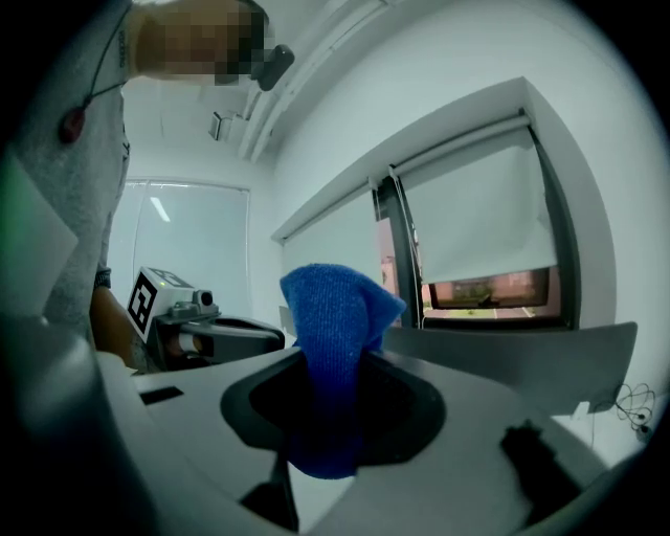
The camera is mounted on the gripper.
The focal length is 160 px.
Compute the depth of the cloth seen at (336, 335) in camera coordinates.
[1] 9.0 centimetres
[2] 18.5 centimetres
[1] 9.0 centimetres
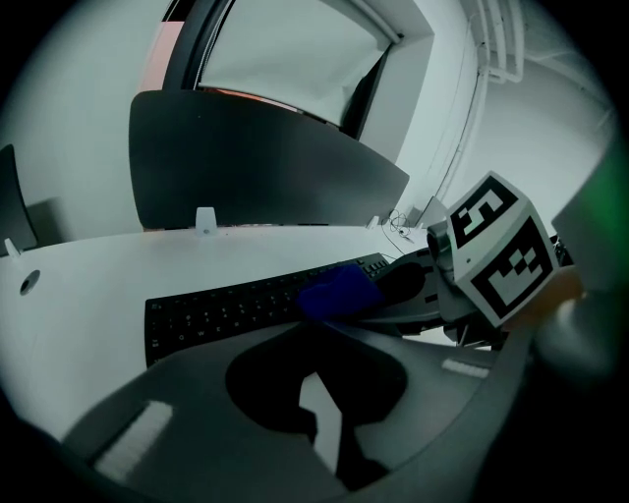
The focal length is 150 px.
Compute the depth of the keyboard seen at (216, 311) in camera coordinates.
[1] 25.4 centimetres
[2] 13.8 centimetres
[2] 13.8 centimetres
